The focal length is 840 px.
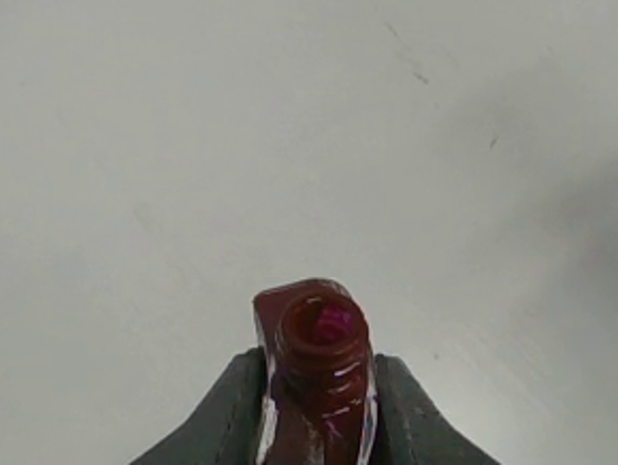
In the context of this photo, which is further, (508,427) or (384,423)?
(508,427)

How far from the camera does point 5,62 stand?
0.545 metres

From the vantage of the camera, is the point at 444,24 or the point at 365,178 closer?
the point at 365,178

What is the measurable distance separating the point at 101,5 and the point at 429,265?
280mm

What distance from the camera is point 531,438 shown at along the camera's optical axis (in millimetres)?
498

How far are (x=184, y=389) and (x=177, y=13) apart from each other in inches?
10.14

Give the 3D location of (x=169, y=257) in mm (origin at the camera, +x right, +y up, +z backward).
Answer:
(-84, -15, -510)

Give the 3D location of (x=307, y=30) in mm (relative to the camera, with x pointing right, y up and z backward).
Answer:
(0, 139, -587)

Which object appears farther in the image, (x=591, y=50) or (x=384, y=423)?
(x=591, y=50)

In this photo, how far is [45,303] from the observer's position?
1.602 feet

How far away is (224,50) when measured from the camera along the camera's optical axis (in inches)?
22.49

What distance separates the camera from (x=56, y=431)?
46.2cm

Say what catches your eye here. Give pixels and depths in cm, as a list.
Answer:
- small dark red bottle [312,463]: 11.3 cm

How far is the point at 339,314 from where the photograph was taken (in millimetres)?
119

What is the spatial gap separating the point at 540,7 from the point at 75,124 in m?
0.347

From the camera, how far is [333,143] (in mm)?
556

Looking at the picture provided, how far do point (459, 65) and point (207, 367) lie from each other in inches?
10.97

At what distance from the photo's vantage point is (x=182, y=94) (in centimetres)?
55.4
